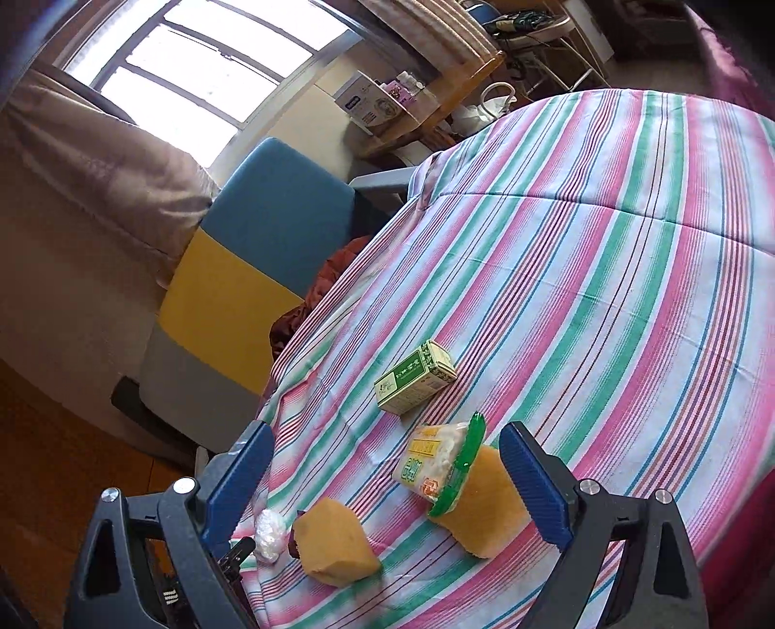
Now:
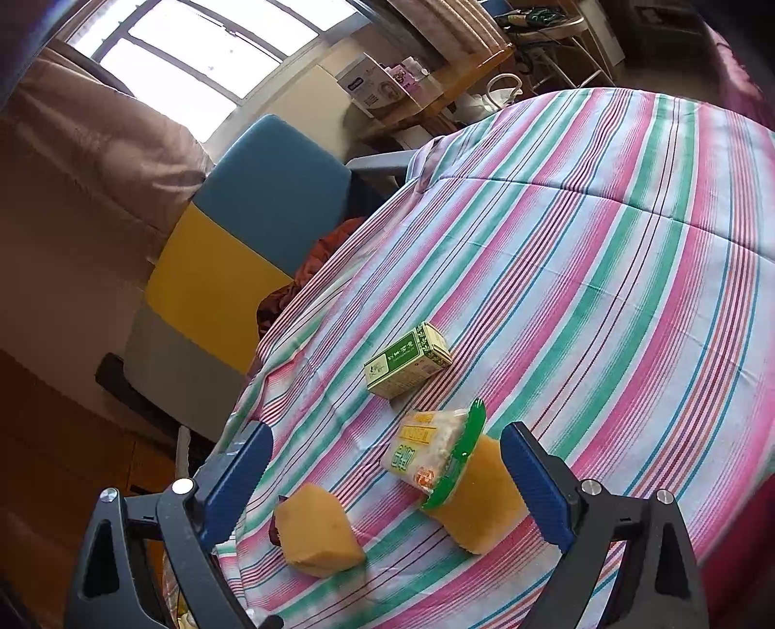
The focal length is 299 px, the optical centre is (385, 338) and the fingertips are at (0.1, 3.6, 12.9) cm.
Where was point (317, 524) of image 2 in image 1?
[333, 536]
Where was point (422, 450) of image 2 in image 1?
[428, 462]
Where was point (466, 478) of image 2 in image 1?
[469, 487]
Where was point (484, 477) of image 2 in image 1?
[487, 486]
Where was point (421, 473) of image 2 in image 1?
[427, 484]
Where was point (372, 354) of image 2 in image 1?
[381, 372]
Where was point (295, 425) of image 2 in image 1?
[311, 442]
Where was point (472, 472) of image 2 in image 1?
[475, 481]
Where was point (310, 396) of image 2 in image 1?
[324, 414]
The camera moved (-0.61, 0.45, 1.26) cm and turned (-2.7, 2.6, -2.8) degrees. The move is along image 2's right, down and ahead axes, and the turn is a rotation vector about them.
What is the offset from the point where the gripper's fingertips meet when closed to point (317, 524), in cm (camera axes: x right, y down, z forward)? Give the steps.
In image 1: (333, 536)
Lens distortion: too large to triangulate
Depth by eye ≈ 18.8 cm
Right of the camera ≈ -5.1 cm
Down from the camera ≈ 13.9 cm
Offset = (right, down, depth) - fingertips = (-5.1, 13.9, 18.8) - (0.1, 3.6, 12.9) = (-5.2, 10.3, 5.9) cm
Between the fingers? no
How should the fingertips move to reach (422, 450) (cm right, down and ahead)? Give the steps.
In image 1: (428, 462)
Lens distortion: small
Without the rotation = (428, 462) rotated by (2.7, -2.6, 2.8) degrees = (408, 447)
Disparity in x = 408 - 422 = -14 px
Pixels from centre = 408 - 385 = 23 px
Depth = (focal length × move right - pixels from centre × move ahead) / disparity = (299 × (-0.61) - 23 × 1.26) / (-14) = (-182.39 - 28.98) / (-14) = -211.37 / (-14) = 15.1 cm
Right of the camera ≈ 2.0 cm
Down from the camera ≈ 6.0 cm
Offset = (right, down, depth) - fingertips = (2.0, 6.0, 15.1) - (0.1, 3.6, 12.9) = (1.9, 2.4, 2.2) cm
Between the fingers? no
